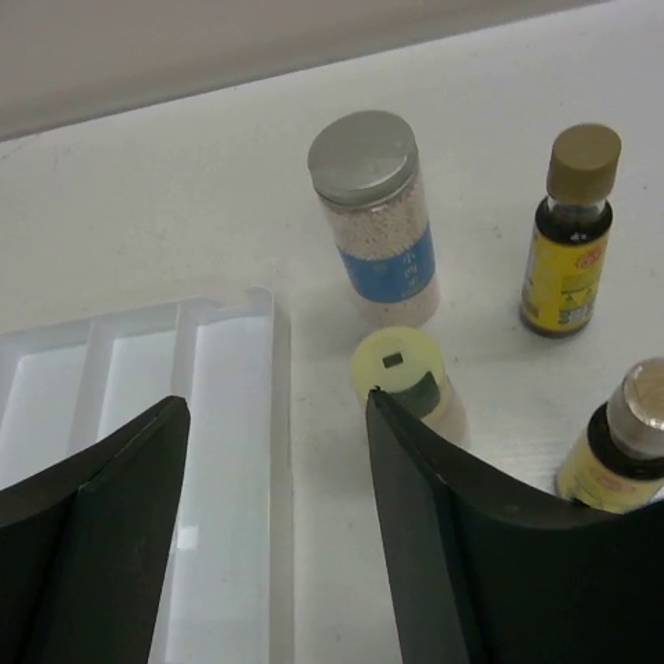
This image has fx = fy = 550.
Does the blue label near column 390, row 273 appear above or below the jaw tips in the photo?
The blue label near column 390, row 273 appears above the jaw tips in the photo.
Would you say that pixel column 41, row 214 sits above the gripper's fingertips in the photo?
Yes.
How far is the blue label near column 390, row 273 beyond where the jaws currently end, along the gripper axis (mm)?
In the gripper's forward direction, the gap from the tips to the blue label near column 390, row 273 measures 161 millimetres.
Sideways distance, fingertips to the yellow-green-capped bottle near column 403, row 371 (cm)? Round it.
The left/right gap between the gripper fingers and the yellow-green-capped bottle near column 403, row 371 measures 6 centimetres to the right.
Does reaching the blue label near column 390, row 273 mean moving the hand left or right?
With respect to the fingers, the blue label near column 390, row 273 is located on the right.
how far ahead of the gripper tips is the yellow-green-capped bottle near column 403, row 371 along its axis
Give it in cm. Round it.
Measured along the approach axis, the fingertips are short of the yellow-green-capped bottle near column 403, row 371 by 8 centimetres.
